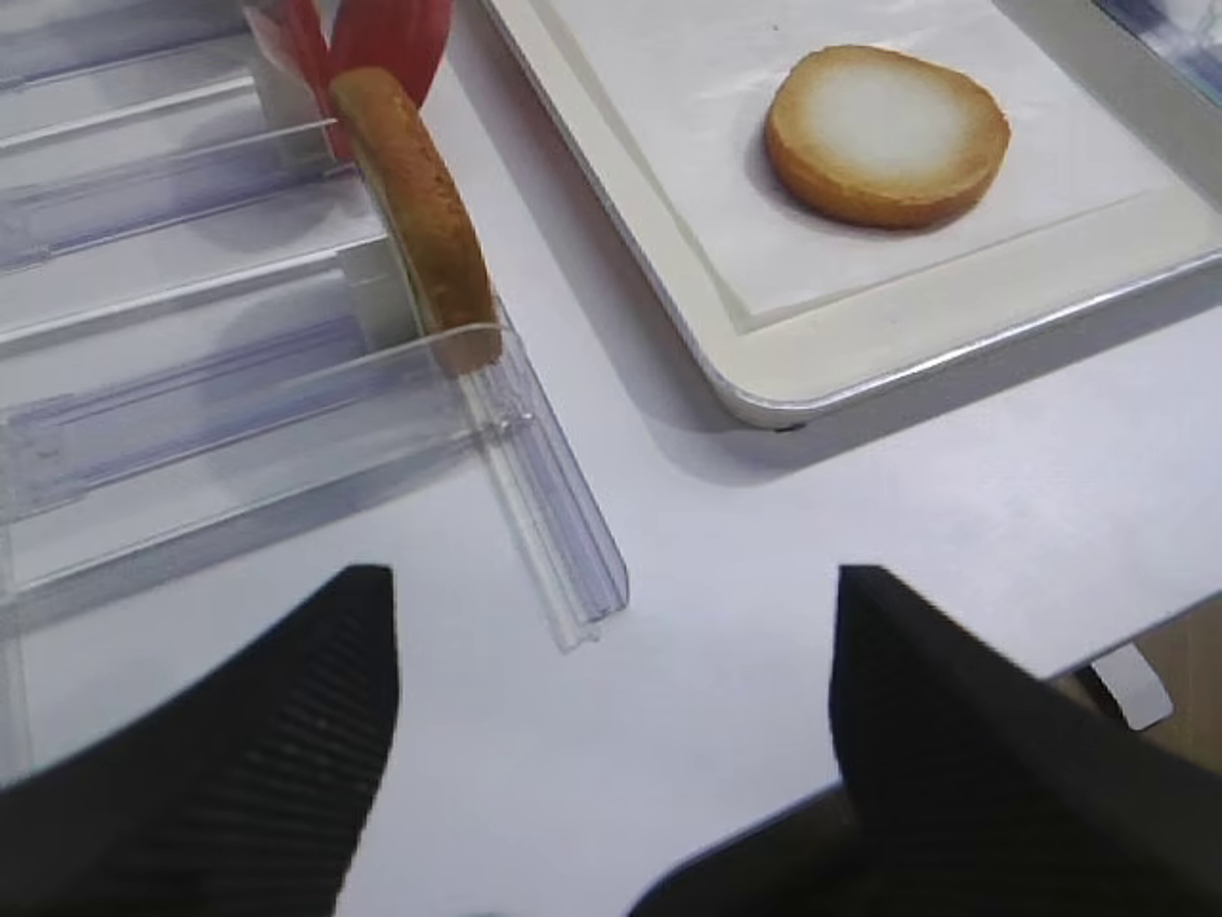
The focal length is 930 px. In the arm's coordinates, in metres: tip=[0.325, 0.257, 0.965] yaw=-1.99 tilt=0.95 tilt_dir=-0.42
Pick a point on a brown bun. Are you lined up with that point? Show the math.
Brown bun: pixel (884, 138)
Going straight down, the gripper lands at: (615, 840)
Error right in the image: about 0.115 m
Error up in the image: about 0.261 m
Image right, in the arm's axes = (cos(yaw), sin(yaw)) = (cos(-1.99), sin(-1.99)) = (-0.407, -0.913)
Image up, in the arm's axes = (-sin(yaw), cos(yaw)) = (0.913, -0.407)
Move = error right * image right + error up * image up = 0.115 * (-0.407, -0.913) + 0.261 * (0.913, -0.407) = (0.191, -0.211) m
Goal = tip + move = (0.325, 0.257) + (0.191, -0.211) = (0.516, 0.046) m
Length of the move = sqrt(0.191^2 + (-0.211)^2) = 0.285 m
Lined up (within 0.02 m)? 0.285 >= 0.02, so no
